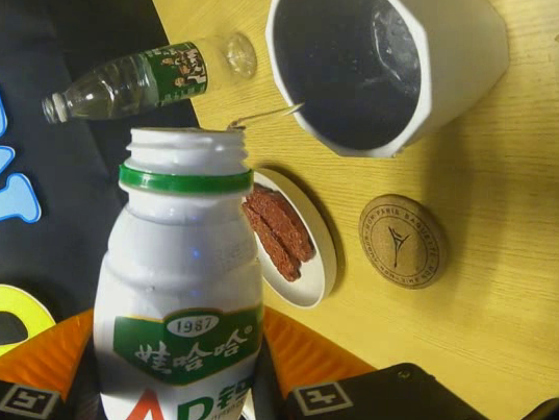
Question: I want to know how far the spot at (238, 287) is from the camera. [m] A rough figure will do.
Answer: Roughly 0.10 m from the viewpoint.

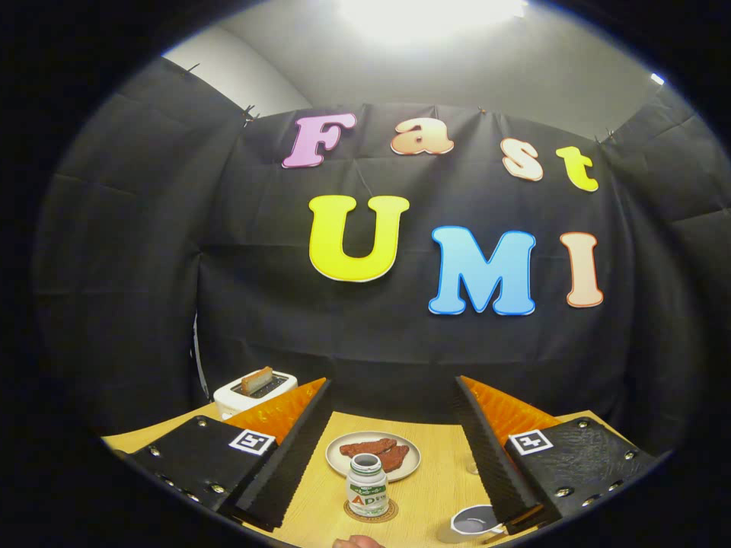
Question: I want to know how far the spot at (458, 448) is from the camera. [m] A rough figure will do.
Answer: Roughly 0.40 m from the viewpoint.

